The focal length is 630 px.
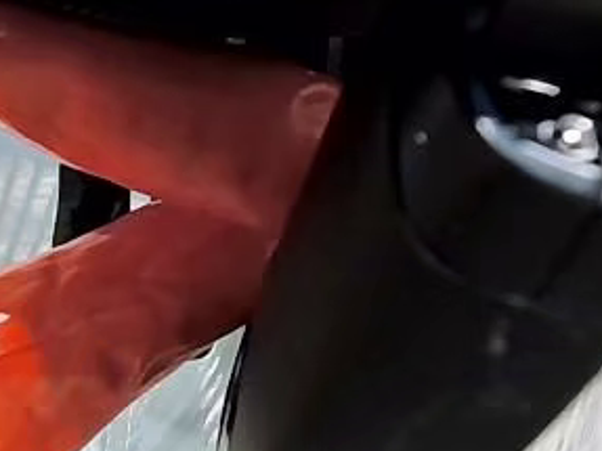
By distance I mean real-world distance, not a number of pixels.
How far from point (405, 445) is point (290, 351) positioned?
15mm

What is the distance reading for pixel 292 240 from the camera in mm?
67

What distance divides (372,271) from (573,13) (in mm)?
27

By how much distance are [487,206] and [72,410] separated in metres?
0.052

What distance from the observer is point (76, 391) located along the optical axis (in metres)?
0.073

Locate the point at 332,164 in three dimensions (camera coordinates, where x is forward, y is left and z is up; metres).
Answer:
(0.062, -0.003, 0.006)

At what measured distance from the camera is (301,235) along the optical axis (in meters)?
0.066

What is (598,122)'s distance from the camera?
5.7 centimetres

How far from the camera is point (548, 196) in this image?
0.175ft

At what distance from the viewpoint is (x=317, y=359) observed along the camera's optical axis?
0.067 meters

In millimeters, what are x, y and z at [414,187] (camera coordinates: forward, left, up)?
(55, -10, 3)

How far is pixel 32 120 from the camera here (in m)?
0.080

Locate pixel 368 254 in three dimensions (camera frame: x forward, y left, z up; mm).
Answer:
(59, -6, -3)

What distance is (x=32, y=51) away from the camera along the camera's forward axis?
76 millimetres

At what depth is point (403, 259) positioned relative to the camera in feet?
0.189

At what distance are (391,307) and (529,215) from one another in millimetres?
15
